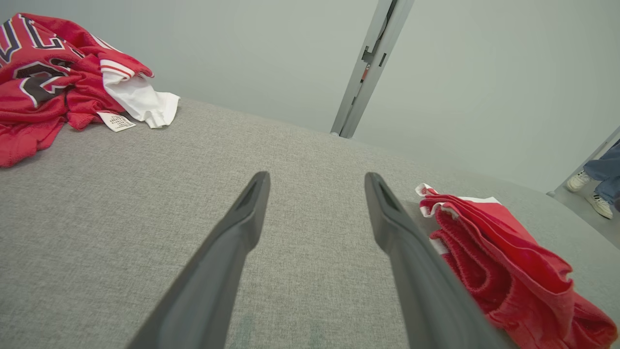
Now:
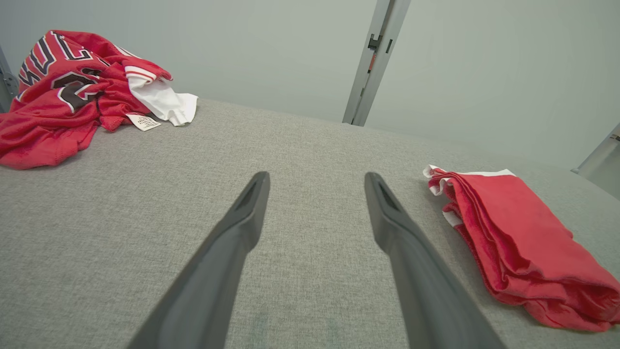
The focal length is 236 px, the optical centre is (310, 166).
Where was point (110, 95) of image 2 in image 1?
[81, 90]
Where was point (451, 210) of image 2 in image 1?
[438, 237]
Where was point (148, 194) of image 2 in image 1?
[111, 206]
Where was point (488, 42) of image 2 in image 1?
[479, 64]
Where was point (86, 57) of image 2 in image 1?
[57, 46]
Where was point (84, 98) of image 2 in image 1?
[51, 91]
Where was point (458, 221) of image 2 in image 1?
[444, 249]
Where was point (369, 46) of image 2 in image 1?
[363, 58]
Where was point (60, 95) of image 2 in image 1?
[22, 86]
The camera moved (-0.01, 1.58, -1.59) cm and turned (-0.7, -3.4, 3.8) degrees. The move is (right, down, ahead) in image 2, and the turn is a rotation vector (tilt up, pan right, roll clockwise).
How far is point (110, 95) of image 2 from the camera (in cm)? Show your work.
In image 1: (81, 90)
Lens distortion: too large to triangulate
Depth ≈ 28.7 cm
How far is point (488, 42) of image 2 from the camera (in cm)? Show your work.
In image 1: (479, 64)
Lens distortion: too large to triangulate
Depth ≈ 62.9 cm
